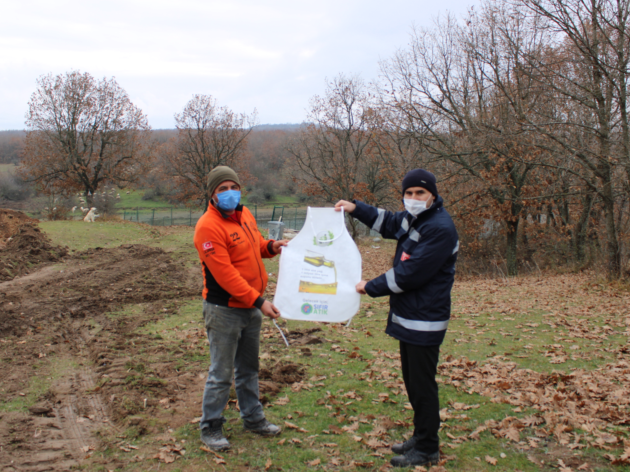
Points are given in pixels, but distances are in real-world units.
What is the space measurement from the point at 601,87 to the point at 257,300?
15056 millimetres

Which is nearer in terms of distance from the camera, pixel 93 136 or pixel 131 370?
pixel 131 370

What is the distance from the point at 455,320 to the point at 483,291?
511cm

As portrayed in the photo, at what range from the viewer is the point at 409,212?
371cm

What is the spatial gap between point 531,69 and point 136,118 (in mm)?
31658

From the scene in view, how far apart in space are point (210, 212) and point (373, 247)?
3336 cm

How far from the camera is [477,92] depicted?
2192 cm

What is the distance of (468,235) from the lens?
22.3 m

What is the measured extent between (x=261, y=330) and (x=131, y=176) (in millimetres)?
33682

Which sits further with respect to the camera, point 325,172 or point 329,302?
point 325,172

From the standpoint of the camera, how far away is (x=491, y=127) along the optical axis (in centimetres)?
1706

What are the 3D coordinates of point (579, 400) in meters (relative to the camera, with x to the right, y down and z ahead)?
(2.91, 1.81, 5.07)

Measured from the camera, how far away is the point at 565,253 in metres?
23.0

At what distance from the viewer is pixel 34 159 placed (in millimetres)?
34687

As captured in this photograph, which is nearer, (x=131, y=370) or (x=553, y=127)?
(x=131, y=370)

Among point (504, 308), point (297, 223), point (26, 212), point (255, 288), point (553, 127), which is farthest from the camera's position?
point (297, 223)

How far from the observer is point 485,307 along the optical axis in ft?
38.1

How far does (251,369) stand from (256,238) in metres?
1.24

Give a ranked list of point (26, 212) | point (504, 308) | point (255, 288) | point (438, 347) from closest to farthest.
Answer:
point (438, 347) → point (255, 288) → point (504, 308) → point (26, 212)

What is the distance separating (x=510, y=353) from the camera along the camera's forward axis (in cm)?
741

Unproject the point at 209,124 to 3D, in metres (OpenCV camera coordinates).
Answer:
(-9.36, -9.93, 41.82)

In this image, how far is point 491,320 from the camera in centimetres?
1010

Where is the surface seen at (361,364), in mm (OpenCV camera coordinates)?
(662, 1840, 6691)
